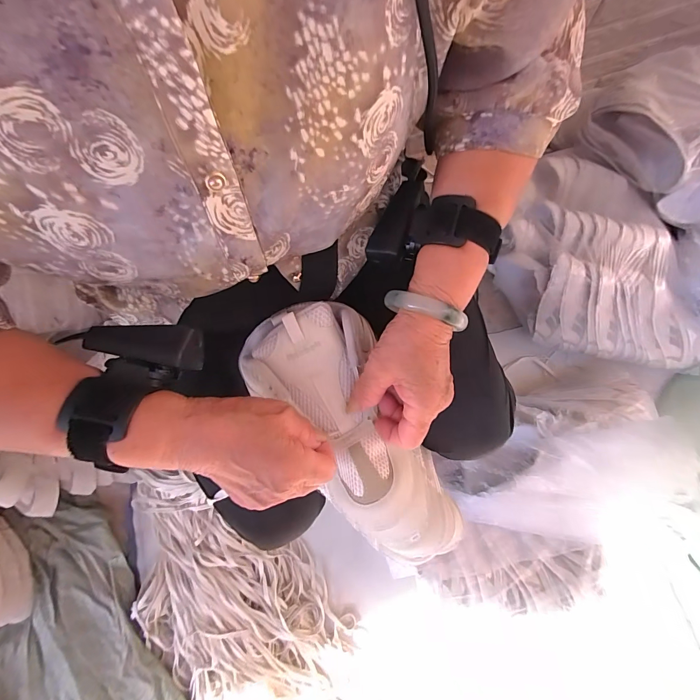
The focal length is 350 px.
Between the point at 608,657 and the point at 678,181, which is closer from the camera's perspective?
the point at 678,181

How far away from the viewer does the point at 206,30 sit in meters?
0.133

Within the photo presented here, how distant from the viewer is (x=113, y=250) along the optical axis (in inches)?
7.52

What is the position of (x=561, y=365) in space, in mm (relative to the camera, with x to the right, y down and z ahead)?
(474, 33, 768)

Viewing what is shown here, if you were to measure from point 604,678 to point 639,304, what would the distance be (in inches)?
28.91

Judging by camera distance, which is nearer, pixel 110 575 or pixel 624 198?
pixel 624 198

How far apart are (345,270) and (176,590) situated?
0.710 meters

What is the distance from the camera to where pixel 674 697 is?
664mm

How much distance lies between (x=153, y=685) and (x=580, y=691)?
82.0 cm

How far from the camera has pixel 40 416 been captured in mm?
200

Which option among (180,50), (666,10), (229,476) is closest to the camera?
(180,50)

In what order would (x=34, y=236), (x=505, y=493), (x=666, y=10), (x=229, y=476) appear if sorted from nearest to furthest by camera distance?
(x=34, y=236) → (x=229, y=476) → (x=505, y=493) → (x=666, y=10)

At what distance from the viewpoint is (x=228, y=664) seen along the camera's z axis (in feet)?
2.125

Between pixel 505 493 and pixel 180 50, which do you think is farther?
pixel 505 493

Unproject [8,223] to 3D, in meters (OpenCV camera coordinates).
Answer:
(-0.165, -0.061, 0.175)

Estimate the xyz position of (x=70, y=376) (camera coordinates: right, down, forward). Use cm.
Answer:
(-16.8, 1.6, 21.8)

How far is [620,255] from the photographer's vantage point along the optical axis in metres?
0.614

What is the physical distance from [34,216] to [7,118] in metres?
0.046

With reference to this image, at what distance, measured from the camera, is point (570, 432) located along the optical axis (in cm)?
57.3

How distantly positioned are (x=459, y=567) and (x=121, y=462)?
1.853 ft

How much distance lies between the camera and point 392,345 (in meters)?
0.257

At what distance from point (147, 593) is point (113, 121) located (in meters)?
0.831

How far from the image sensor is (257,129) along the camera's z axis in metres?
0.168
